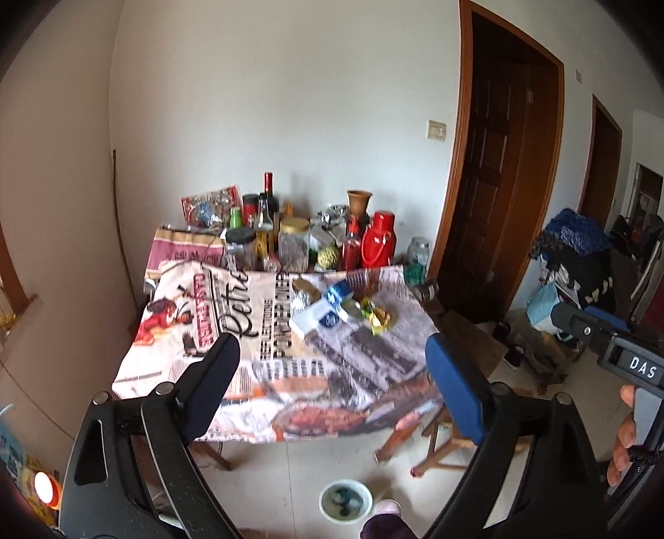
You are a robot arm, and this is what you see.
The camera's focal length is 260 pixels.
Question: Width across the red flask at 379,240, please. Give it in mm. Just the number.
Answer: 104

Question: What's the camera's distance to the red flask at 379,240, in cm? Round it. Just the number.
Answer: 75

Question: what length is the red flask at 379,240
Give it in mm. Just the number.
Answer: 170

